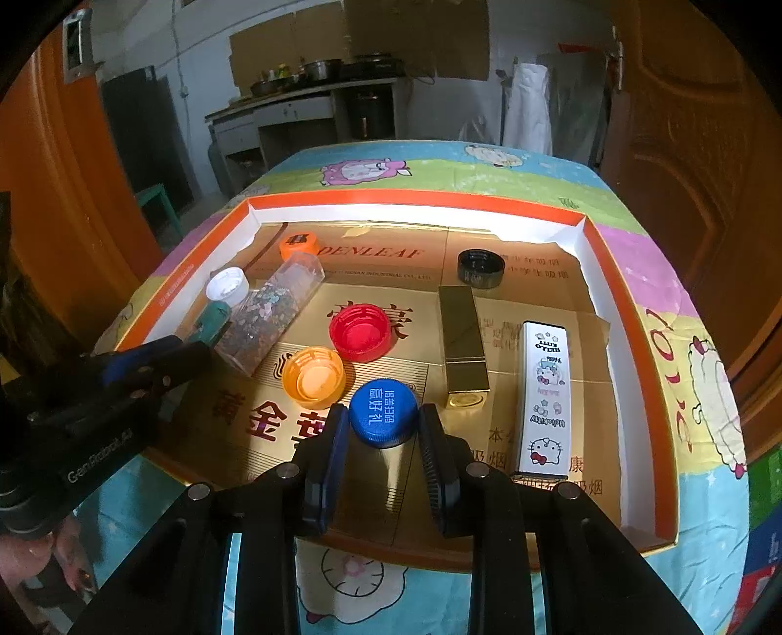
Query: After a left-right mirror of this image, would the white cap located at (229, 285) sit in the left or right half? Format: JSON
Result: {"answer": "right"}
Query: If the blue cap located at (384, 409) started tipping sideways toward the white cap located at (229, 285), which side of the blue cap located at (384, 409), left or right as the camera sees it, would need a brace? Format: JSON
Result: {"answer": "left"}
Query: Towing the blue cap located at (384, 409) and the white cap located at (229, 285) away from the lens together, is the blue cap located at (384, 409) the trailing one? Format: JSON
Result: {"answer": "yes"}
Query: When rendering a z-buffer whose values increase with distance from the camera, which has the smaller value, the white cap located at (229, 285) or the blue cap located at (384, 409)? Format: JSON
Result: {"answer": "the blue cap"}
